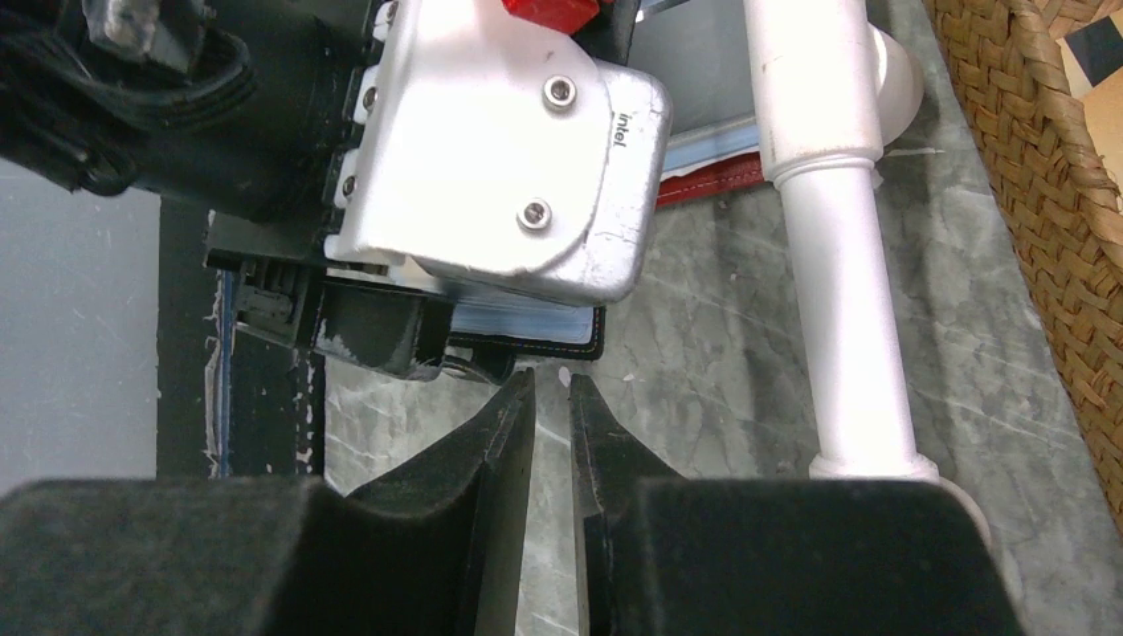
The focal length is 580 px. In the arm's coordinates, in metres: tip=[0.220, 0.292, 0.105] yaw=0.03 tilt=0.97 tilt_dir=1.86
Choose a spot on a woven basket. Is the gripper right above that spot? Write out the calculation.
Woven basket: at (1054, 188)
Spot straight below the gripper: (642, 371)
Error right in the picture: about 0.126 m
Error up in the picture: about 0.052 m
Picture right, in the arm's axes = (cos(yaw), sin(yaw)) = (cos(0.03), sin(0.03)) = (1.000, 0.030)
Picture up, in the arm's axes = (-sin(yaw), cos(yaw)) = (-0.030, 1.000)
Move = error right * picture right + error up * picture up = 0.126 * (1.000, 0.030) + 0.052 * (-0.030, 1.000) = (0.124, 0.056) m
Goal = tip + move = (0.220, 0.292) + (0.124, 0.056) = (0.344, 0.348) m
Length of the move = sqrt(0.124^2 + 0.056^2) = 0.136 m
Lined up (within 0.02 m)? 0.136 >= 0.02, so no
